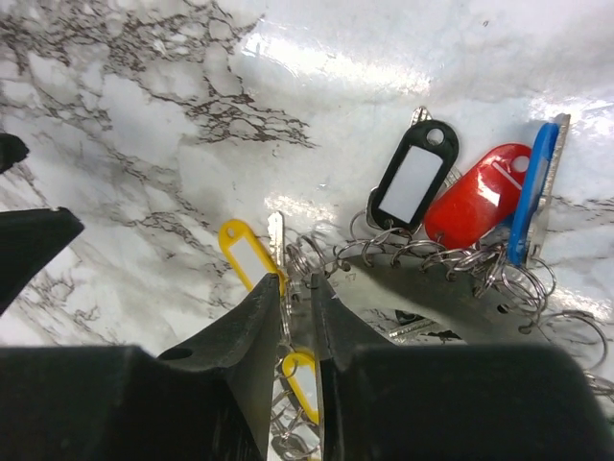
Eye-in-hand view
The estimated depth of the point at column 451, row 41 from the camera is 0.14 metres.
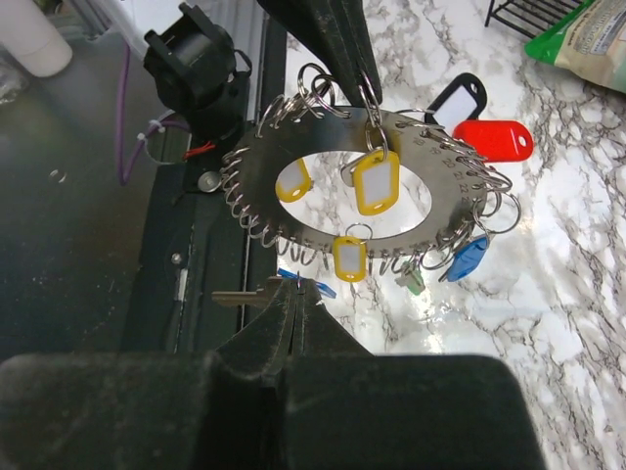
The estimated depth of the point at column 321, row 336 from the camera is 0.09 metres.
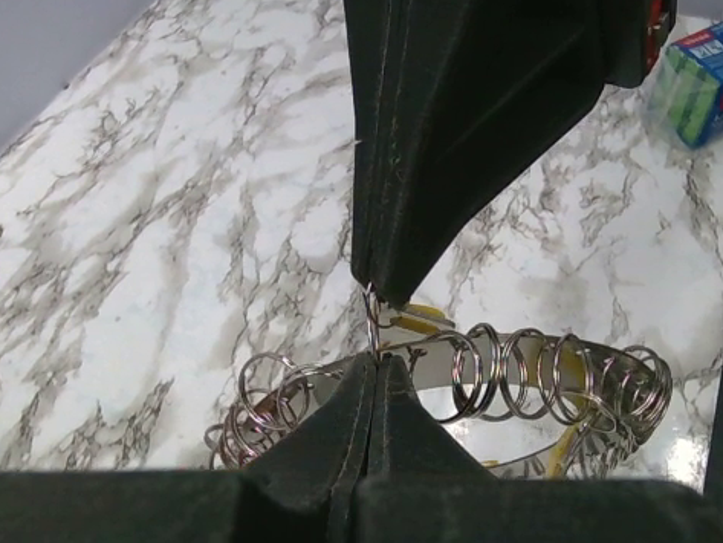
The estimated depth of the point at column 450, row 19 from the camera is 0.11 metres.
